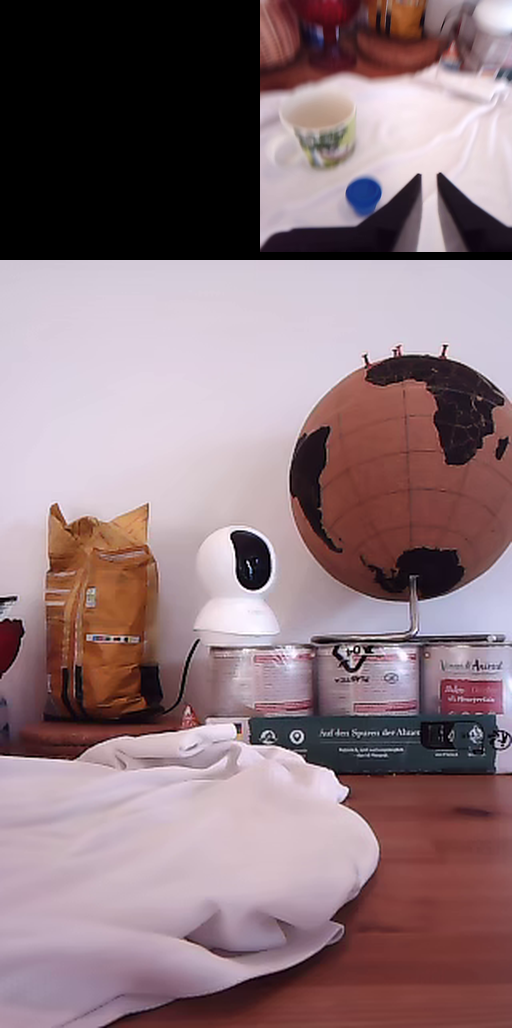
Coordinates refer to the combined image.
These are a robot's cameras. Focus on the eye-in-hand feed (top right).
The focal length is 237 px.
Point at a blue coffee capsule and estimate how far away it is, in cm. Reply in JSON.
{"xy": [363, 195], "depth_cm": 25.2}
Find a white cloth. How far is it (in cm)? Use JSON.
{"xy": [485, 157], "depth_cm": 36.0}
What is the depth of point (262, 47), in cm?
42.9
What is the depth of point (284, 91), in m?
0.41
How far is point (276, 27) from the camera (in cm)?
43.4
